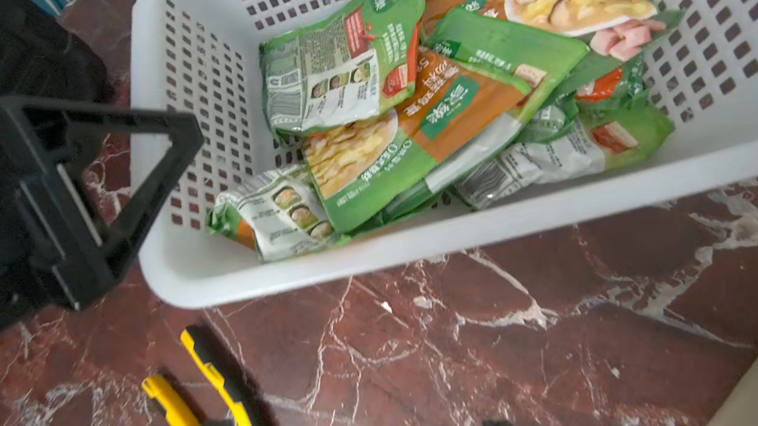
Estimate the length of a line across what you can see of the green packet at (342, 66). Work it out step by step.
Actual size ≈ 13.0 cm
Opposite edges: (265, 111), (419, 23)
Size in pixels = √((419 - 265)² + (111 - 23)²) = 177 px
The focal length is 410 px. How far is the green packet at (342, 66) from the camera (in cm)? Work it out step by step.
Depth = focal length · actual size / size in pixels = 410 · 13.0 / 177 = 30.1 cm
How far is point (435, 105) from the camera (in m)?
0.261
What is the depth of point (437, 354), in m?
0.276
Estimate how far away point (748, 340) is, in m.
0.238
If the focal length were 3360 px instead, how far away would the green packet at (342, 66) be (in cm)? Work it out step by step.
Depth = focal length · actual size / size in pixels = 3360 · 13.0 / 177 = 246.8 cm
